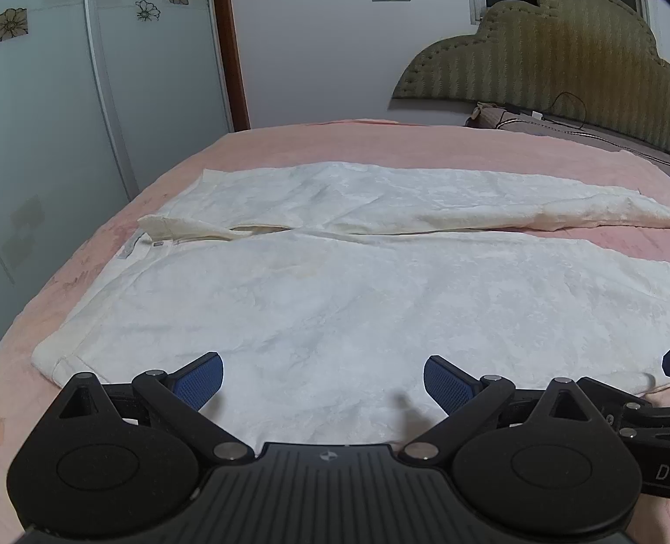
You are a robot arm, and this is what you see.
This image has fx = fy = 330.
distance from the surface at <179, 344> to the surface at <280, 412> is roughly 8.9 centimetres
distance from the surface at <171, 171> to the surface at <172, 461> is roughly 59.7 centimetres
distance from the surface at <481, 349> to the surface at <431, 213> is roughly 15.1 centimetres
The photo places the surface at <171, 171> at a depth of 53.1 centimetres.
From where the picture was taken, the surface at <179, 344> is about 19.9 centimetres away.
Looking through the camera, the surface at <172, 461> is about 5.1 centimetres away.
